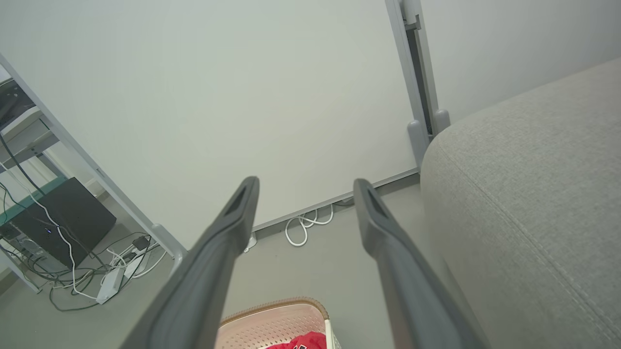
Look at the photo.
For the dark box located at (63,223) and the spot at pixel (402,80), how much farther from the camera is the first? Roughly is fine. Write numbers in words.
eighty centimetres
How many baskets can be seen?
There is one basket, partly in view at the bottom.
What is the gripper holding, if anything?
The gripper isn't holding anything.
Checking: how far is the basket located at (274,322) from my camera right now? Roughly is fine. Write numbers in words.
fifty-one centimetres
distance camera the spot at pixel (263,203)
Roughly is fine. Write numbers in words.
eighty-two centimetres
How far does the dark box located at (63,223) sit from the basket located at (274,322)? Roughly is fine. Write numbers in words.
one hundred seventy-three centimetres
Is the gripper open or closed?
The gripper is open, with a gap between its two fingers.
